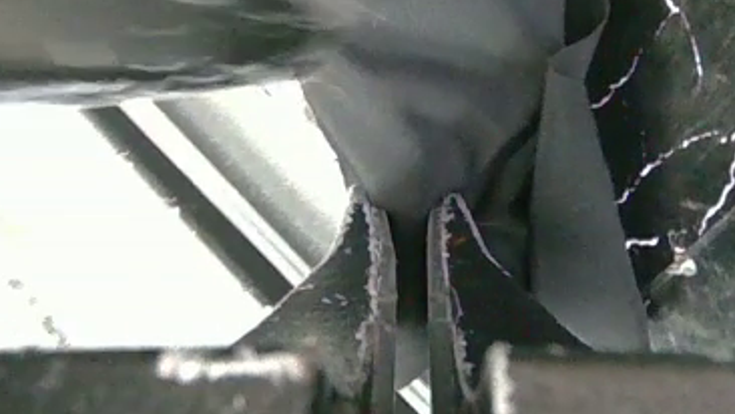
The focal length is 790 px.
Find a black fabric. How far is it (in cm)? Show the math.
Position in the image: (450, 91)
Opposite edges: (307, 100), (586, 67)
Apparent size = sqrt((586 - 307)**2 + (100 - 67)**2) = 281 px
Real size ~ 4.7 cm
Distance = focal length * real size / apparent size = 790 * 4.7 / 281 = 13.2 cm
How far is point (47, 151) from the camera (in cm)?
21.2
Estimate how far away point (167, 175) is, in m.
0.199
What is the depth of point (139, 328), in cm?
20.9
